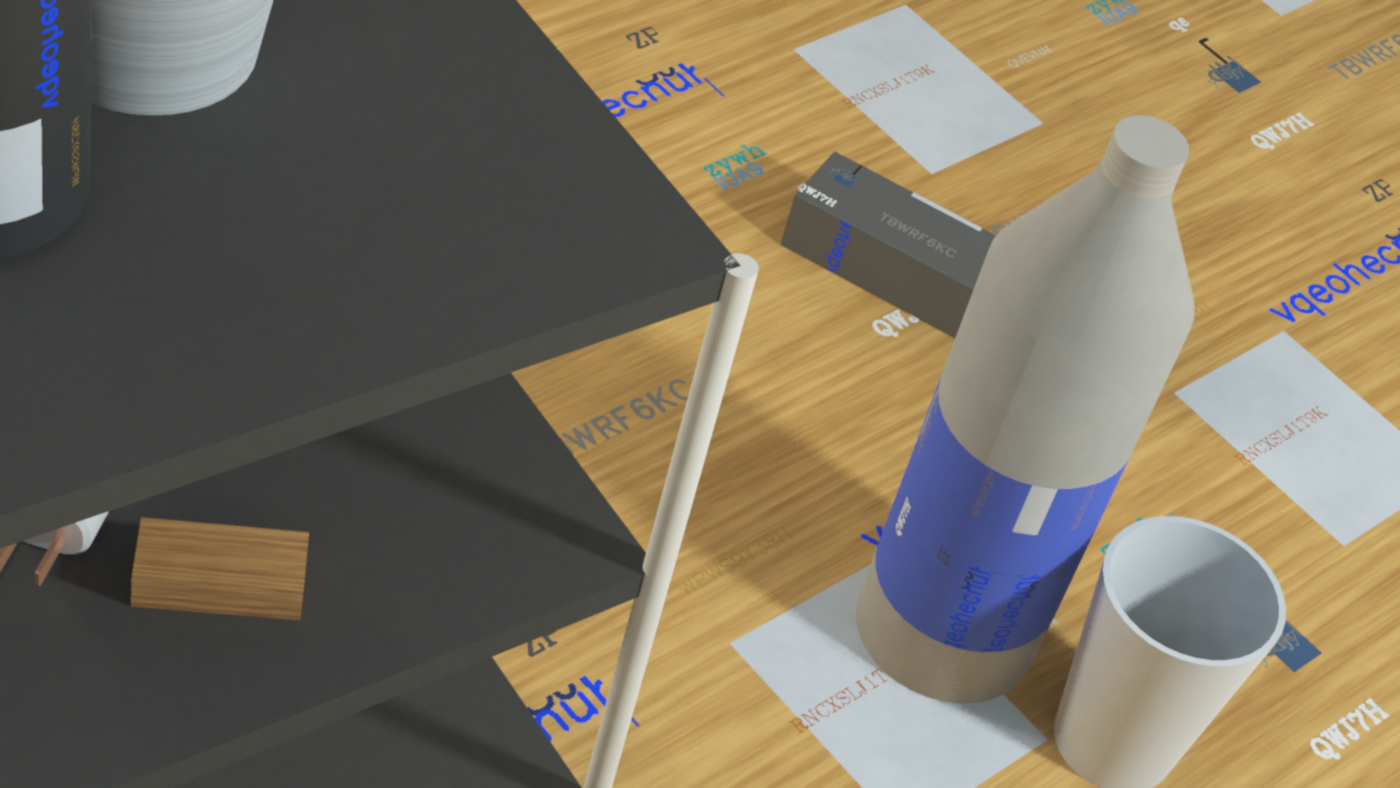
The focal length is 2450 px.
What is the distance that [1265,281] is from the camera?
1.383 meters

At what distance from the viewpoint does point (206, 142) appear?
0.682 m

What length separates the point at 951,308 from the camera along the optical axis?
1.292m

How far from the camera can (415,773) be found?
880 millimetres

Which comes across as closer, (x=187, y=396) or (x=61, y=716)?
(x=187, y=396)

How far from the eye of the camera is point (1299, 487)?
1.276 metres

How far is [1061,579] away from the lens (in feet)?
3.568

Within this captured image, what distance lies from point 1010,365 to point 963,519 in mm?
92

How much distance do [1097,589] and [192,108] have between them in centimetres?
51.7

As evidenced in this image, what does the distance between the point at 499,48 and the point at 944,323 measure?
602mm

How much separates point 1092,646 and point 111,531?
1.571ft

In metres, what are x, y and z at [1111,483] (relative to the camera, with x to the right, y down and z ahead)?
(0.176, 0.038, 1.045)

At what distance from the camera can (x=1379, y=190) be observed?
4.787 feet

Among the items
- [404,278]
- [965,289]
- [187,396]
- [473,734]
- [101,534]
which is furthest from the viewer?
[965,289]

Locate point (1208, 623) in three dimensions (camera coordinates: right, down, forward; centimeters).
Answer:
(23.0, 10.4, 110.8)

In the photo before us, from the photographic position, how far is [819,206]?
4.258ft

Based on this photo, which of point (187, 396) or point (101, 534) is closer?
point (187, 396)

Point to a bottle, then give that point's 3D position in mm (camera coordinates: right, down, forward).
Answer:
(1032, 424), at (136, 12, 1002)
